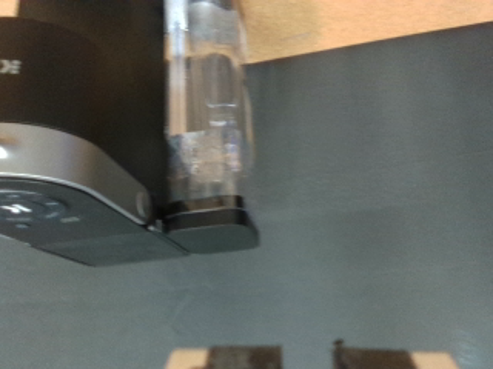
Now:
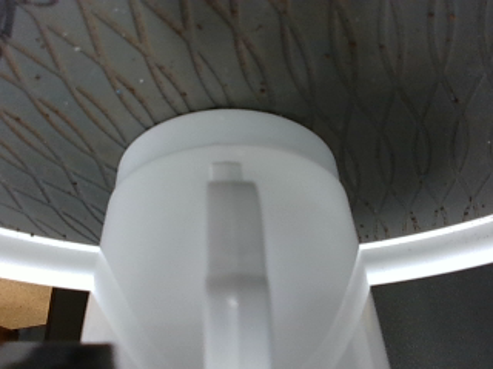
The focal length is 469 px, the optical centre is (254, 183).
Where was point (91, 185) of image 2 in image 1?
out of view
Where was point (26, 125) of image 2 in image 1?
out of view
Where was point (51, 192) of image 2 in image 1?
out of view
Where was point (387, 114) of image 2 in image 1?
out of view
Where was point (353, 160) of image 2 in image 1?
out of view
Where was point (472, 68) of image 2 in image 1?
out of view
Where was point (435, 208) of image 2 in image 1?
out of view
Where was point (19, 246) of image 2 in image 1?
out of view
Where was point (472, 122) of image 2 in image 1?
out of view
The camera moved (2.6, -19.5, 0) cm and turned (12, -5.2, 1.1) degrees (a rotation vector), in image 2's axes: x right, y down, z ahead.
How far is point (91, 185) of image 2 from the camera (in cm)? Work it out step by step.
Same point in image 1: out of view, so can't triangulate
Depth by eye ≈ 13.9 cm
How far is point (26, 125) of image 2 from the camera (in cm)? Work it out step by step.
Same point in image 1: out of view, so can't triangulate
Depth by eye ≈ 11.7 cm
